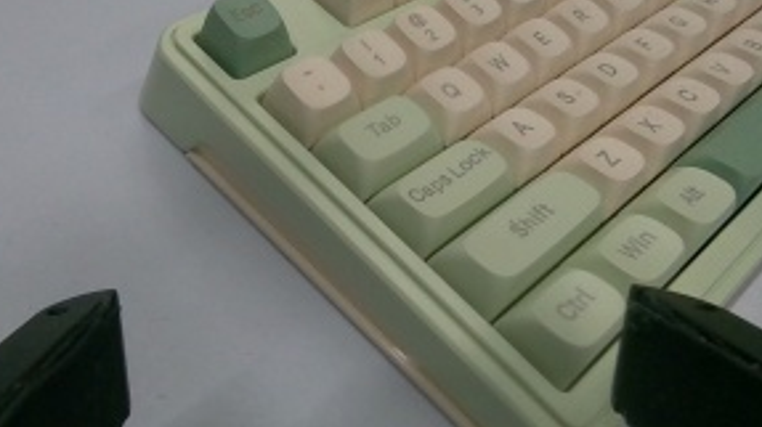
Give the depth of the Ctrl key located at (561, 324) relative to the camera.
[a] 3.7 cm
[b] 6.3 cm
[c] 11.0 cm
[c]
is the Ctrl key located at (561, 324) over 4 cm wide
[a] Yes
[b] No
[b]
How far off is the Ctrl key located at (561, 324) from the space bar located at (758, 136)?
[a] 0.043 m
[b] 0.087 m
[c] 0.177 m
[b]
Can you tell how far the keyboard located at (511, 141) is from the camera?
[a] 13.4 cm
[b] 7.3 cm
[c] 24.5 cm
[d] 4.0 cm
[a]
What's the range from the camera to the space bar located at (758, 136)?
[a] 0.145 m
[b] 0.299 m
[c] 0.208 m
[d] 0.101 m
[a]
